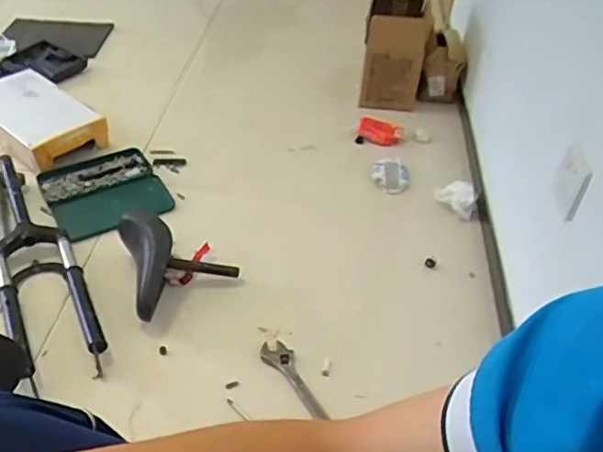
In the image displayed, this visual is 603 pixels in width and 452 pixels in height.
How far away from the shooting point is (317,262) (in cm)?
121.1

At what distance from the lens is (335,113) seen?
163.0 centimetres

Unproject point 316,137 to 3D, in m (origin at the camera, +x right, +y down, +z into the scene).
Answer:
(0.036, -0.225, 1.567)

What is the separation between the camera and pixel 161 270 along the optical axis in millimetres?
1069

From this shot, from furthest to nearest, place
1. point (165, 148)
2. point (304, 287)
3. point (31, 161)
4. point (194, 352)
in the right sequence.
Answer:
point (165, 148) → point (31, 161) → point (304, 287) → point (194, 352)

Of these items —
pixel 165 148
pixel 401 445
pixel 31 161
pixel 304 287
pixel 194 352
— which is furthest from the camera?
pixel 165 148

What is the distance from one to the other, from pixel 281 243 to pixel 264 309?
184 millimetres

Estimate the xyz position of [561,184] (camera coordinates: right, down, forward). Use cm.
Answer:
(36.6, -5.8, 90.0)

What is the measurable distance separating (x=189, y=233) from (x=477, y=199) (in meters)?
0.610

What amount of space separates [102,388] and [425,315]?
57.0cm

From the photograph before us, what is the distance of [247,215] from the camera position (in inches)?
50.47

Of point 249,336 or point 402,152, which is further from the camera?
point 402,152

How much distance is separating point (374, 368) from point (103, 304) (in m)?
0.499

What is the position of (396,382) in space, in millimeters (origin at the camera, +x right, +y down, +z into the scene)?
(155, 257, 1020)

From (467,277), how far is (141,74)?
3.698ft

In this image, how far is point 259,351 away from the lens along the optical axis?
1.049 metres

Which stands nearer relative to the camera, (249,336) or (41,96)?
(249,336)

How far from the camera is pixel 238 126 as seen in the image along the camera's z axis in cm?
160.4

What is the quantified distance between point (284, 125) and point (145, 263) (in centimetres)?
66.0

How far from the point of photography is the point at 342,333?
1.077 metres

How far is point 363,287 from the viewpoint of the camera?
1159 mm

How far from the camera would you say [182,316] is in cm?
110.1

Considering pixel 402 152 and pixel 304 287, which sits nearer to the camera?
pixel 304 287
